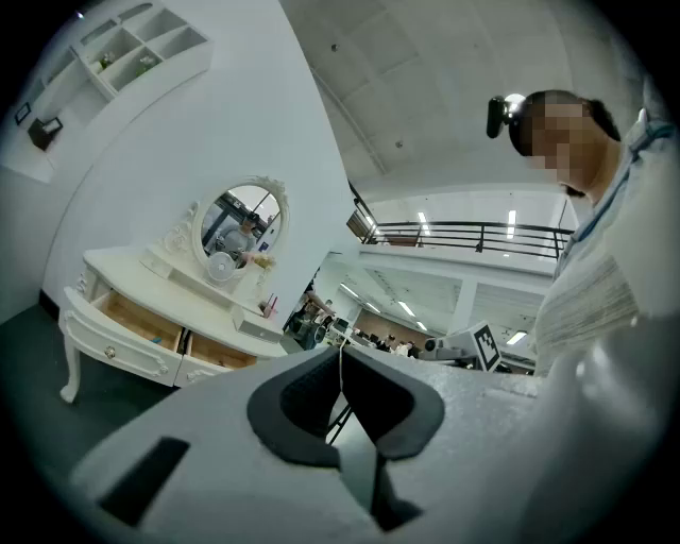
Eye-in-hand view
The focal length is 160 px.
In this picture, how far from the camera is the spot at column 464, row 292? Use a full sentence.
The spot at column 464, row 292 sits 204 centimeters from the camera.
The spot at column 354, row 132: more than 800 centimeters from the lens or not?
No.
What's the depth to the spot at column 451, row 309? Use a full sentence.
The scene depth at the spot at column 451, row 309 is 368 centimeters.
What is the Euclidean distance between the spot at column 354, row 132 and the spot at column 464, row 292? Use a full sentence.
The real-world distance between the spot at column 354, row 132 and the spot at column 464, row 292 is approximately 501 centimeters.
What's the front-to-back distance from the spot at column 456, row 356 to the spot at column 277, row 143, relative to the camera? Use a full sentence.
The range offset of the spot at column 277, row 143 beyond the spot at column 456, row 356 is 73 centimeters.
